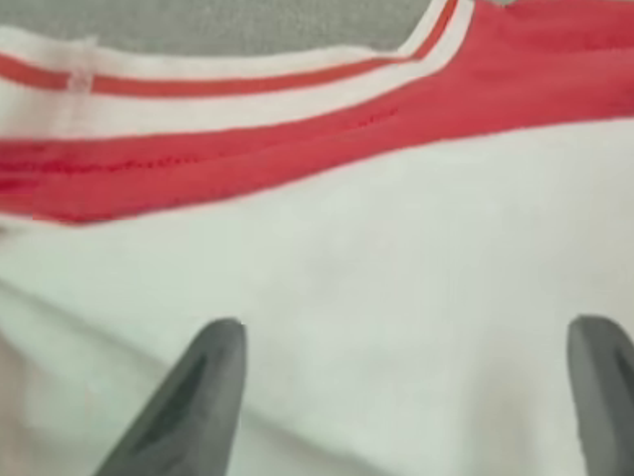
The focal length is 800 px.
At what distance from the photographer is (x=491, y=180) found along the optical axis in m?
0.149

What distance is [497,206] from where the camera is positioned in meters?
0.146

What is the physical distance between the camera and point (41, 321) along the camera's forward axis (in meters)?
0.132

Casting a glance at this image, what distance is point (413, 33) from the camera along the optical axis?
23.5cm

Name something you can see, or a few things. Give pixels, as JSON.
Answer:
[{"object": "white sleeve", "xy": [431, 351]}]

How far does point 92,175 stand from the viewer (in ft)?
0.487

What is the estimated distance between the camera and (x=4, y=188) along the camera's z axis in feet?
0.464
